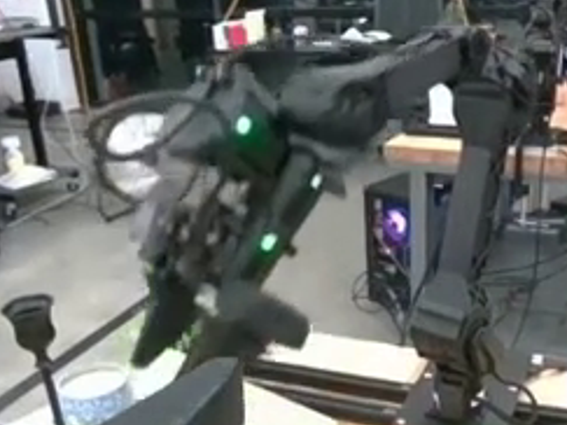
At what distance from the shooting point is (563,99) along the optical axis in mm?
2180

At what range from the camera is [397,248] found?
2759 mm

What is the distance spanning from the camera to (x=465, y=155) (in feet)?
2.55

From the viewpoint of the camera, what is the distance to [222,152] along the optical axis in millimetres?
544

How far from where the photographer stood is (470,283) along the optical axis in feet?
2.62

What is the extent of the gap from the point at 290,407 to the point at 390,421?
0.963 ft

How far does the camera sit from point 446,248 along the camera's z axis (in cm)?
80.6

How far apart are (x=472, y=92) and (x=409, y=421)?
0.41 metres

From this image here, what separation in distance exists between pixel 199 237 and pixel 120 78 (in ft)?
12.72

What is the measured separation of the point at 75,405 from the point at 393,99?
37.9 cm

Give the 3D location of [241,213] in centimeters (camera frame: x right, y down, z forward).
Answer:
(-2.9, 0.2, 55.9)

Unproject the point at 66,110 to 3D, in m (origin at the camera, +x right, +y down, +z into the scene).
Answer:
(-1.142, -0.533, 4.263)

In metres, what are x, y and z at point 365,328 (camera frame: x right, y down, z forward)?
(0.275, 0.385, 2.480)

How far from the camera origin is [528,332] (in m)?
2.38

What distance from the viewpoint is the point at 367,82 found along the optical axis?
1.923 ft

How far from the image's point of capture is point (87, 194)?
3.92 metres
